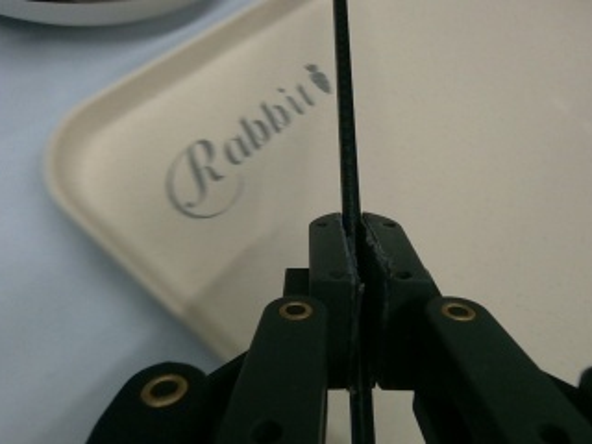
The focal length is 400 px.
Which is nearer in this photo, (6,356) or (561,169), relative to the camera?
(6,356)

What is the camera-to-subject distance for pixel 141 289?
0.146m

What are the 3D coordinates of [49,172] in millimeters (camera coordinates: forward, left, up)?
(151, 90, 18)

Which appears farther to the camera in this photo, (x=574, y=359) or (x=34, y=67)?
(x=34, y=67)

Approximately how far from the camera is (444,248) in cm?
16.9

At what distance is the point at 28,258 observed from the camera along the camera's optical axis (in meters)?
0.147

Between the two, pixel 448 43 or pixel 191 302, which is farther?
pixel 448 43

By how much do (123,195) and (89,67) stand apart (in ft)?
0.232

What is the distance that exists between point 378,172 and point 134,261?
0.356 ft

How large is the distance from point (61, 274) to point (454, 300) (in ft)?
0.436

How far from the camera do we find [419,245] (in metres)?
0.168

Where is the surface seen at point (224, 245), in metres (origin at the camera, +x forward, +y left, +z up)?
(0.158, 0.027, -0.009)

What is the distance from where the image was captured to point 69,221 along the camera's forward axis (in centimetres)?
15.4

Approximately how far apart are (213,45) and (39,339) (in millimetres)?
144

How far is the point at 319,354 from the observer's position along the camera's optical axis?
62mm

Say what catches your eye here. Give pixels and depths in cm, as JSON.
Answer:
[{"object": "tray", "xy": [500, 185], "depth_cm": 18.8}, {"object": "chopstick", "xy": [345, 111], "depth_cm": 13.0}]

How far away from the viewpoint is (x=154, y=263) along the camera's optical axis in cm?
15.0

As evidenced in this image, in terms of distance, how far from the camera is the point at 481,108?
0.210 metres
